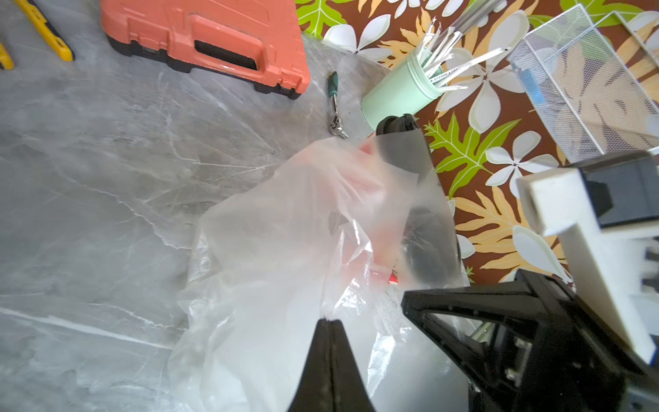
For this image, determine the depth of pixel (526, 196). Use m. That's 0.128 metres.
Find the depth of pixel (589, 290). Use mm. About 127 millimetres.
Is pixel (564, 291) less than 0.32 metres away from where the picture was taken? yes
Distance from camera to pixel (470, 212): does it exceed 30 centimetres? yes
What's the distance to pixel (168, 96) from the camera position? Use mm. Somewhere near 308 millimetres.
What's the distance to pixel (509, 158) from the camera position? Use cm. 58.2 centimetres.
